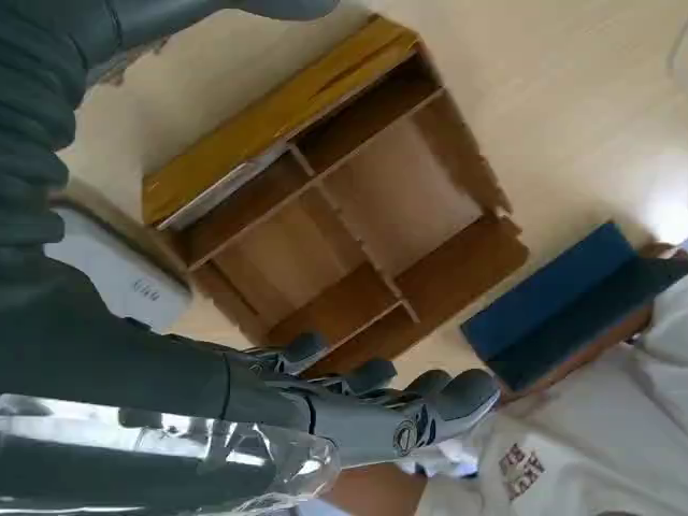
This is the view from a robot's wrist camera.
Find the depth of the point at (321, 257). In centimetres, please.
35.8
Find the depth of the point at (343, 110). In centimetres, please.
32.3
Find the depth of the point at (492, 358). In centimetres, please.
51.3
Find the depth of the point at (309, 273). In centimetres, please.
36.0
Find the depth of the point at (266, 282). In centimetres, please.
35.5
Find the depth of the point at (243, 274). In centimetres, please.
35.0
